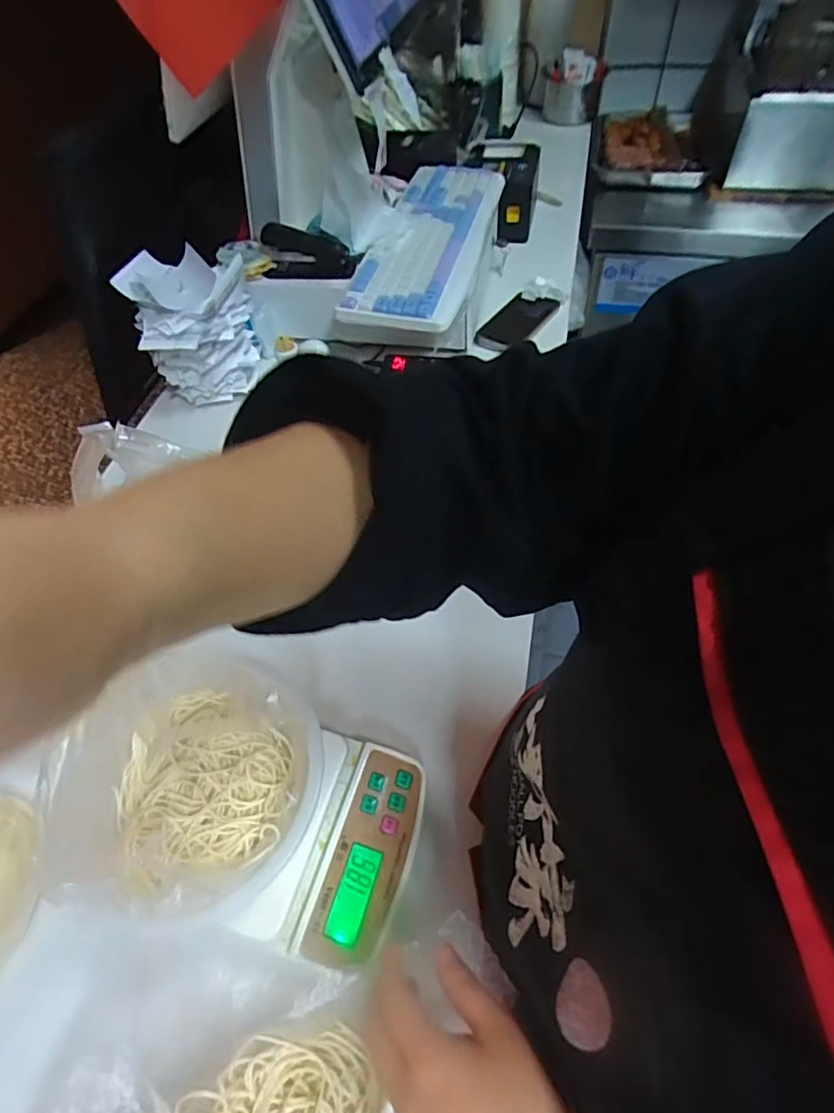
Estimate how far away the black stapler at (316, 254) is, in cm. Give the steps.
Edge pixels: (259, 240), (360, 260)
Physical size ~ 13.9 cm
Size in the image = sqrt((360 - 259)**2 + (260 - 240)**2) = 103 px
Focal length ~ 570 px
Distance = focal length * physical size / size in the image = 570 * 13.9 / 103 = 76.9 cm
